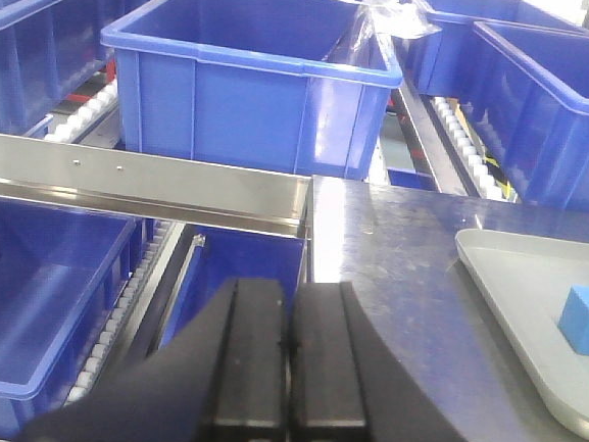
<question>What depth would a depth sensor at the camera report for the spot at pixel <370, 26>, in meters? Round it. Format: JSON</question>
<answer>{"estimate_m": 0.85}</answer>
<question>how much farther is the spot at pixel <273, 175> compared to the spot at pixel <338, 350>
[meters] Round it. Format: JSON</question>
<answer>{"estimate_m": 0.56}</answer>
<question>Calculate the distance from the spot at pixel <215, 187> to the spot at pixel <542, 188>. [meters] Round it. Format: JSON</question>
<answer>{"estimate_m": 0.43}</answer>
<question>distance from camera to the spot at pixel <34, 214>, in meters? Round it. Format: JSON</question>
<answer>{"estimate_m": 1.10}</answer>
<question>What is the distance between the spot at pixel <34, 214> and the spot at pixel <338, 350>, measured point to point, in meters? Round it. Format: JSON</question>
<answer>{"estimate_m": 1.16}</answer>
